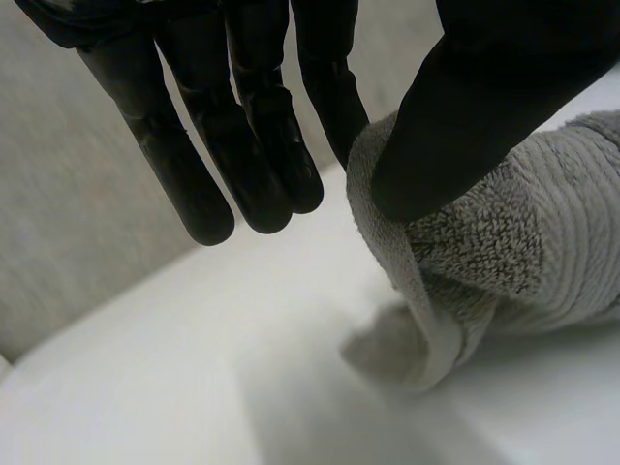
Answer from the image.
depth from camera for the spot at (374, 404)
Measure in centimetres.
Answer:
20.6 cm
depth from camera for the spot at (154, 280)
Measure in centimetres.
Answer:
61.9 cm
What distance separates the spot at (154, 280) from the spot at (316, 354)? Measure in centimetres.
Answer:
43.9 cm
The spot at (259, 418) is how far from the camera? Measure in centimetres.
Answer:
23.7 cm
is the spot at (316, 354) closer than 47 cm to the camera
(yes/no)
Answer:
Yes
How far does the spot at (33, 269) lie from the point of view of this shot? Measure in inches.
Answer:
23.2 in
